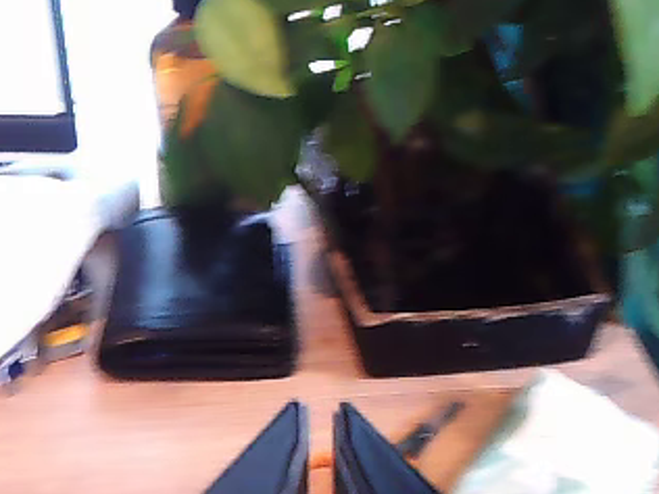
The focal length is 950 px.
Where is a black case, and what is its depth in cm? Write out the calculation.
Location: (199, 301)
Edge pixels: (111, 294), (288, 294)
Size in the image = 288 − 111 = 177 px
Physical size ≈ 8.8 cm
Distance = focal length × physical size ÷ size in the image = 950 × 8.8 ÷ 177 = 47.2 cm
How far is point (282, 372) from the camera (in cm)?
45.6
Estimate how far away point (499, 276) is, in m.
0.496
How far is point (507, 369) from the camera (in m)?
0.464
